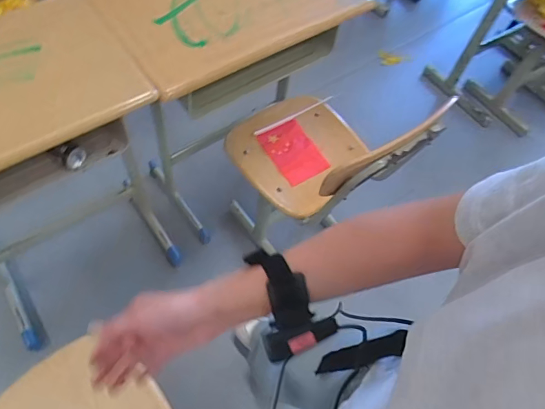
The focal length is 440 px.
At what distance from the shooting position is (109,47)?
91.1cm

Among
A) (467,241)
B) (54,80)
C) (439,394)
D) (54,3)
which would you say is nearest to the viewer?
(439,394)

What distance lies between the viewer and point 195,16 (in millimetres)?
978

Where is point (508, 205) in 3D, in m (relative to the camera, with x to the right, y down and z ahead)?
(0.153, 0.000, 0.302)

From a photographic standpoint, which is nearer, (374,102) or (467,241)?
(467,241)

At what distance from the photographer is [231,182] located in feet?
5.040

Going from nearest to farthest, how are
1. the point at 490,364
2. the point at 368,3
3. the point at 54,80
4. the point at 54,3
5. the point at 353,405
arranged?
the point at 490,364 < the point at 353,405 < the point at 54,80 < the point at 54,3 < the point at 368,3

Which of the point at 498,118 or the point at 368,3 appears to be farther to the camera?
the point at 498,118

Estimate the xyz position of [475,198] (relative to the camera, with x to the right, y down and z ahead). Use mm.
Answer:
(147, -5, 335)

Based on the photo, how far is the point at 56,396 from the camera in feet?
2.822

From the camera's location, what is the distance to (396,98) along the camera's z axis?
208.7cm

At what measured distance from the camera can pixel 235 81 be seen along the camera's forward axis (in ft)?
3.432

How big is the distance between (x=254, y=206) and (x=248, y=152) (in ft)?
1.180

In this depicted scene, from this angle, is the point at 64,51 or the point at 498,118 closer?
the point at 64,51

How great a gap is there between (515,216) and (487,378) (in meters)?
0.102

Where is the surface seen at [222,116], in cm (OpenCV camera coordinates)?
(-21.1, -36.2, 177.9)

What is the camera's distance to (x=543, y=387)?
21.5 centimetres

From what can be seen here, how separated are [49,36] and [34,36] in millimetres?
33

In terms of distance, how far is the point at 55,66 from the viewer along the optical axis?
873mm

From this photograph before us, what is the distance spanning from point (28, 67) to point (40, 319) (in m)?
0.866

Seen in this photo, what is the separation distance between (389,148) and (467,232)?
0.539 m

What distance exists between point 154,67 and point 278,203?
485 mm

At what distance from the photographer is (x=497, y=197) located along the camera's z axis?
31.5 centimetres
